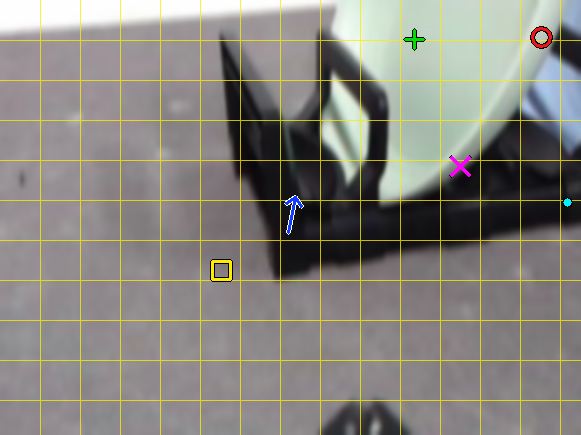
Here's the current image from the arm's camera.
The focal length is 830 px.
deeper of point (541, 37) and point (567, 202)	point (567, 202)
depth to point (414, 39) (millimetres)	440
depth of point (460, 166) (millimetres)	349
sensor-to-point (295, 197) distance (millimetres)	366
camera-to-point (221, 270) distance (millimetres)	384
